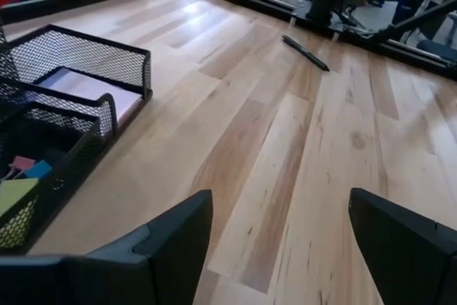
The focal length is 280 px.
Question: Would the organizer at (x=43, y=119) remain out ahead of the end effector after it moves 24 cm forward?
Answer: nope

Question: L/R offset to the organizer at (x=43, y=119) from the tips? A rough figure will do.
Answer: 19 cm left

